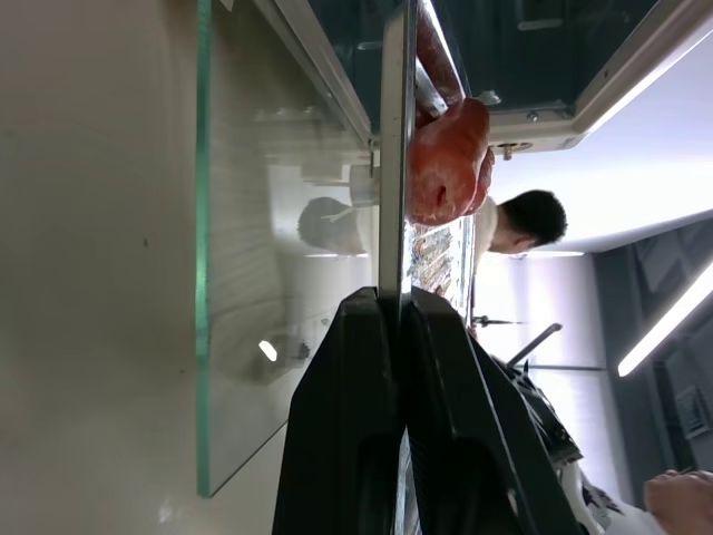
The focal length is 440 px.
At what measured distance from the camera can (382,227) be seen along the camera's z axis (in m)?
0.081

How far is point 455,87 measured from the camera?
153 millimetres

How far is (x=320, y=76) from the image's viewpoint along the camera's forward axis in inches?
9.17

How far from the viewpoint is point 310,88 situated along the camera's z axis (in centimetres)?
22.8

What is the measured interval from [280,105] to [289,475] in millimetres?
176

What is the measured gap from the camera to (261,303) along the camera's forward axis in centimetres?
18.8

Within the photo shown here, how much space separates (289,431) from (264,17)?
17.6cm

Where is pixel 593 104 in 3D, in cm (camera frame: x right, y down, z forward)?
(15.3, -10.7, 28.1)

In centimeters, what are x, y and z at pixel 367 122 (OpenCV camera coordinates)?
(0.7, -9.8, 29.3)

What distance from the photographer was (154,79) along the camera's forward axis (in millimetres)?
123

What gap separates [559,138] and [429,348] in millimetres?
310

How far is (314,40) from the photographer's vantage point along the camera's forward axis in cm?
19.9

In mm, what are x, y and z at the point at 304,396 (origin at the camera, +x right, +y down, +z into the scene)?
(-8, 19, 67)

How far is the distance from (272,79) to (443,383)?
16.9cm

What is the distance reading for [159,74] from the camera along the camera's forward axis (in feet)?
0.410

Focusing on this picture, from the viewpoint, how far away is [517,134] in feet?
1.068

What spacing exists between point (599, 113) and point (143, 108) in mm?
279

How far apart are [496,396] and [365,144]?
275 mm
